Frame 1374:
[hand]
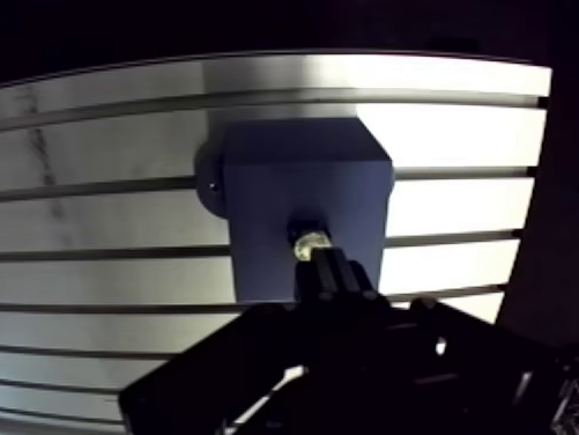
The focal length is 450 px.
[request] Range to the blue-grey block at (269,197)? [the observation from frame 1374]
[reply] 0.195 meters, roughly.
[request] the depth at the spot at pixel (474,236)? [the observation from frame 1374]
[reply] It's 0.305 meters away.
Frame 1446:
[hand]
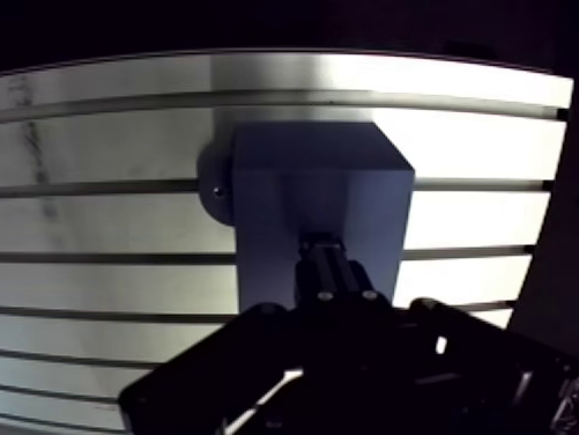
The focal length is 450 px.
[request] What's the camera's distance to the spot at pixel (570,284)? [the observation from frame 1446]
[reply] Estimated at 1.593 meters.
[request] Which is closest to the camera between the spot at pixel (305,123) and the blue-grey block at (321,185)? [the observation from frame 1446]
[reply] Should be the blue-grey block at (321,185).
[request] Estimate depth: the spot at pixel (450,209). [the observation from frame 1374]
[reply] About 0.288 meters.
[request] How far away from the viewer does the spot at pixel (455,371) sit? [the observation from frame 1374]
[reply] Somewhere near 0.095 meters.
